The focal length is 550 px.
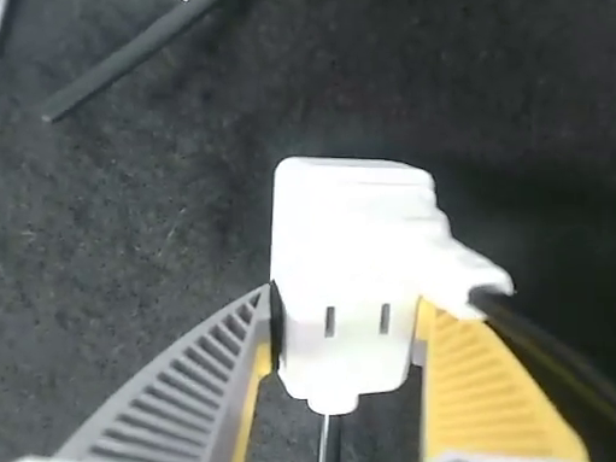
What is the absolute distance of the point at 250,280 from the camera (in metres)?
0.140

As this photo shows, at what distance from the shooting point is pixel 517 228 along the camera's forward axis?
4.92 inches

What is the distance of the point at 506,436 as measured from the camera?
0.278 feet

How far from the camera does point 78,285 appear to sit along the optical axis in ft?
0.487

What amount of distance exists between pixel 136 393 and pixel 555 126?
0.100 m

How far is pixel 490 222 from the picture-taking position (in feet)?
0.413

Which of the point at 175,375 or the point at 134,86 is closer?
the point at 175,375

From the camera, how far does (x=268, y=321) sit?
0.115 meters

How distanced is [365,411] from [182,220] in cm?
6.8

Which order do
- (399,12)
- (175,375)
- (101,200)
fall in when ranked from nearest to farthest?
(175,375) < (399,12) < (101,200)

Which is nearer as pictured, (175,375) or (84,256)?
(175,375)

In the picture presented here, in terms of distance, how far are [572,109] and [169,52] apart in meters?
0.093

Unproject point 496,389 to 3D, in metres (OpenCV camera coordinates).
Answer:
(0.032, 0.027, 0.094)

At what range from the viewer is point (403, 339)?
115 millimetres

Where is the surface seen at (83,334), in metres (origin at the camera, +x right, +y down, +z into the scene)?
(-0.061, 0.028, 0.151)

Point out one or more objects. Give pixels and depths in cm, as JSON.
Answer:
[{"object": "white outlet socket", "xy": [350, 263], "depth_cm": 10.7}]

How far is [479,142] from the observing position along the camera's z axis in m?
0.123

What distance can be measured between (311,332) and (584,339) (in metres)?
0.065
